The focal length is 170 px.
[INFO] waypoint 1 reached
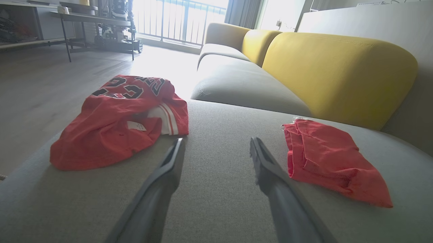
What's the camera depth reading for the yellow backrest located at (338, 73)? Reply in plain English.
I'd estimate 2.3 feet.
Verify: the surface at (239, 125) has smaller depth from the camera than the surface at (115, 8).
Yep
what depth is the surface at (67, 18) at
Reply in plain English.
Looks like 4.9 feet.
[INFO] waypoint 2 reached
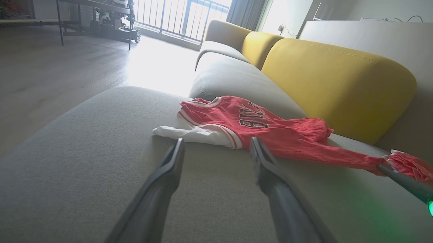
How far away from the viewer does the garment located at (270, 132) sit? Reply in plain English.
Looks like 1.1 feet.
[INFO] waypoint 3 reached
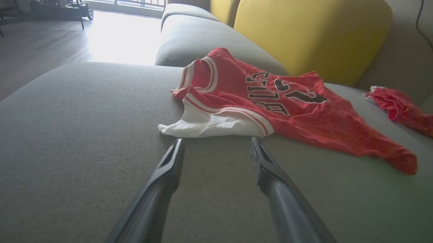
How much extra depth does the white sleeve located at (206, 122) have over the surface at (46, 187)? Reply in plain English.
That's about 0.3 feet.
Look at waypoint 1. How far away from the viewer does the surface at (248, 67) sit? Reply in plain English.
About 4.0 feet.
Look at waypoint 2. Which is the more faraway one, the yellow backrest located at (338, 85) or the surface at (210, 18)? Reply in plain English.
The surface at (210, 18), it's more distant.
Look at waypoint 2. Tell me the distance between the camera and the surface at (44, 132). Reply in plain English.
0.8 feet from the camera.
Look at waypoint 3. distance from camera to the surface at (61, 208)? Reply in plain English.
Estimated at 0.5 feet.
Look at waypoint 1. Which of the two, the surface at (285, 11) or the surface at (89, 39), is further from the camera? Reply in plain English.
The surface at (89, 39) is the more distant one.
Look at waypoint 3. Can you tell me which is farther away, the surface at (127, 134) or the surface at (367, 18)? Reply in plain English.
That's the surface at (367, 18).
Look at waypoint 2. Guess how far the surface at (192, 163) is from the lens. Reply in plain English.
Around 0.9 feet.
